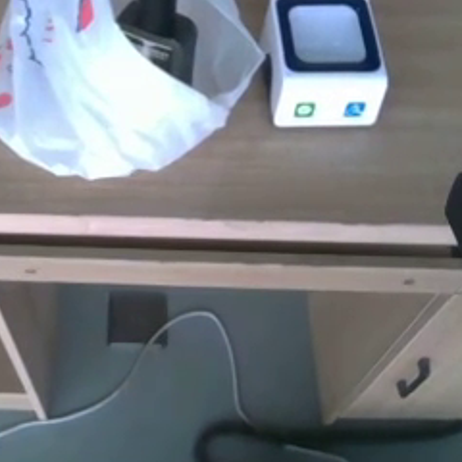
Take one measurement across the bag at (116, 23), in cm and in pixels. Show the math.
Actual span: about 21.3 cm
Opposite edges: (7, 9), (255, 42)
Span in the image = sqrt((255 - 7)^2 + (42 - 9)^2) = 250 px
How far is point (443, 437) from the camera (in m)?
1.112
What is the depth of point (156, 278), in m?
0.631
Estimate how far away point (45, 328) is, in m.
1.070
